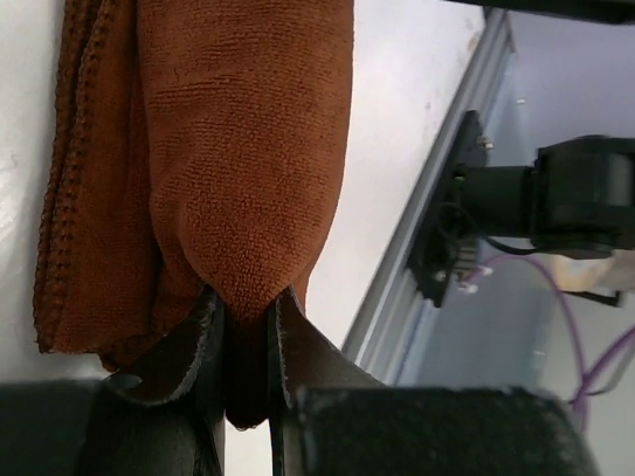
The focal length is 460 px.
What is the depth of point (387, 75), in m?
0.330
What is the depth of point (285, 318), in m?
0.104
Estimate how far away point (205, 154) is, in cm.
12.3
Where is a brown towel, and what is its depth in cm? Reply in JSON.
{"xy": [242, 7], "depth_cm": 12.3}
